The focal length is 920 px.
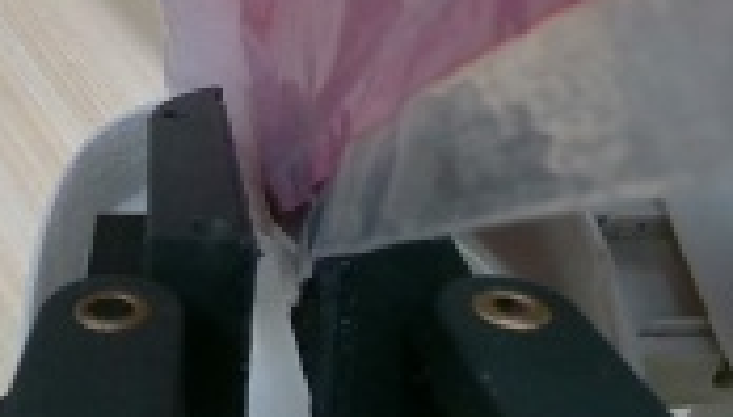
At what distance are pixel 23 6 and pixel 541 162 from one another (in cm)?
26.3

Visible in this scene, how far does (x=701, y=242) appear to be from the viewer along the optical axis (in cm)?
11.9

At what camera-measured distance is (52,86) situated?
0.277 m

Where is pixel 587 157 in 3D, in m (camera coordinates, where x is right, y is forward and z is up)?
(0.018, 0.081, 0.004)

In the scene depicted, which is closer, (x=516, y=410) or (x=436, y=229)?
(x=516, y=410)

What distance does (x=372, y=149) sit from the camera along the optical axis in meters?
0.089

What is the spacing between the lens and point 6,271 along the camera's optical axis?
23.8 centimetres

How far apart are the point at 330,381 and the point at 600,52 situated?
0.036 metres

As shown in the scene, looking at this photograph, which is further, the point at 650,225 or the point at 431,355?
the point at 650,225

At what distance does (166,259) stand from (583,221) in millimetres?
62

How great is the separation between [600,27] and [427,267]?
0.081ft

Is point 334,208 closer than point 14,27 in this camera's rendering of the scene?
Yes

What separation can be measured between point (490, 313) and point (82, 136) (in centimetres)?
21.4

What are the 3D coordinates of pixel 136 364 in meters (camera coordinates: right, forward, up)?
(-0.016, 0.065, -0.011)

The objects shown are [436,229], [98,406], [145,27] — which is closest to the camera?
[98,406]

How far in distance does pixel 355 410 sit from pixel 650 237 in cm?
5.6

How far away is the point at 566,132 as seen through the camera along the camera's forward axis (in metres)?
0.081

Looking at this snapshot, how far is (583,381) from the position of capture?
2.69 inches

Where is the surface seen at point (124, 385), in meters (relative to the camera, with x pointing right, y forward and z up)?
(-0.017, 0.062, -0.012)

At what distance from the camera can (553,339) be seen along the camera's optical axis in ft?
0.239

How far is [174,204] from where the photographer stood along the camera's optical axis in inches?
3.20

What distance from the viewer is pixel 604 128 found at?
0.080 meters

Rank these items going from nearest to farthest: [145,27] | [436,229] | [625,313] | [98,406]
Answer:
[98,406], [436,229], [625,313], [145,27]
